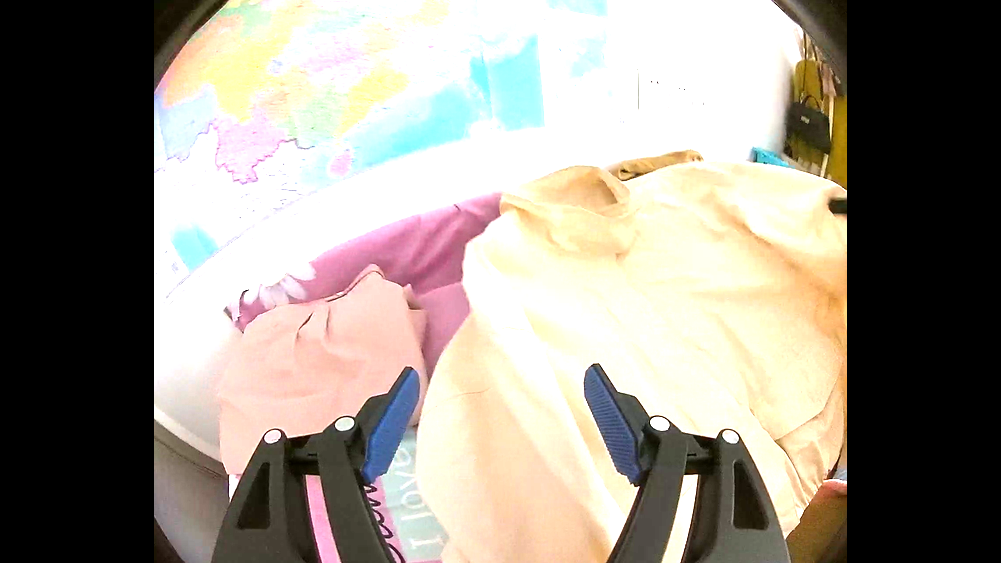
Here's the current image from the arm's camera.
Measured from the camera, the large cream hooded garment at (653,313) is 258 millimeters away.
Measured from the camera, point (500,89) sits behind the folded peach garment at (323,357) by 72 millimeters.
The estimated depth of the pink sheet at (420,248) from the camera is 362 millimeters.
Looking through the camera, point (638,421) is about 69 millimeters away.
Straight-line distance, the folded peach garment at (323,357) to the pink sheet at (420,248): 200 millimeters.
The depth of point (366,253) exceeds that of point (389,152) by 54 millimeters.
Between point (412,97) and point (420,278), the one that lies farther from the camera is point (420,278).
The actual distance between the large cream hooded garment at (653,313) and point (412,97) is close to 371 millimeters.
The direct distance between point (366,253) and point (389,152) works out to 142 millimeters.
